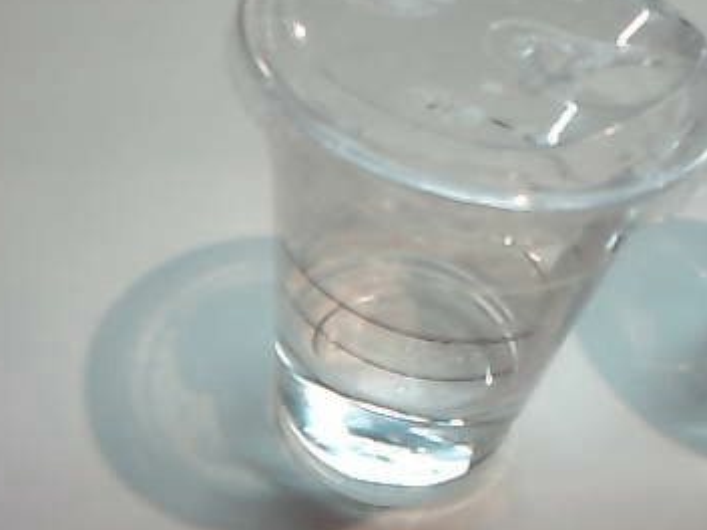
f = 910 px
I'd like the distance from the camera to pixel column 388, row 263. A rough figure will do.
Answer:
7 inches
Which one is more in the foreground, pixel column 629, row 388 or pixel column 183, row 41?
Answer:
Pixel column 629, row 388
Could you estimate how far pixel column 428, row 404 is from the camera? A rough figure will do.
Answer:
8 inches
